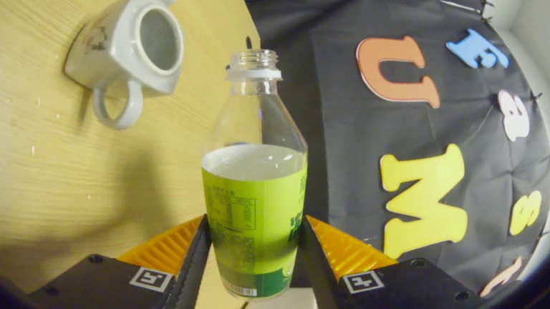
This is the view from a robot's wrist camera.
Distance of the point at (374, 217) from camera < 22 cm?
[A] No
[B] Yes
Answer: [A] No
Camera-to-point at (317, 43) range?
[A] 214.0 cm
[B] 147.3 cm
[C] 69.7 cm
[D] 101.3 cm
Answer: [C] 69.7 cm
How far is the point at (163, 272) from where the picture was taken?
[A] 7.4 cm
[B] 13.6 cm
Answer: [A] 7.4 cm
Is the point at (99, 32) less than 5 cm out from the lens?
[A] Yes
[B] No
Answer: [B] No
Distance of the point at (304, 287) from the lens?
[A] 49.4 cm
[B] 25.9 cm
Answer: [A] 49.4 cm
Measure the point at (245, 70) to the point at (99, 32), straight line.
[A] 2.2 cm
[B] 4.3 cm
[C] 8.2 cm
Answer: [C] 8.2 cm
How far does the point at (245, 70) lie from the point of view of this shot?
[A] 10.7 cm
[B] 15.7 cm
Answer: [A] 10.7 cm
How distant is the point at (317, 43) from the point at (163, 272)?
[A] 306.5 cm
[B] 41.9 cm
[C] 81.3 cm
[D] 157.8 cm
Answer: [C] 81.3 cm
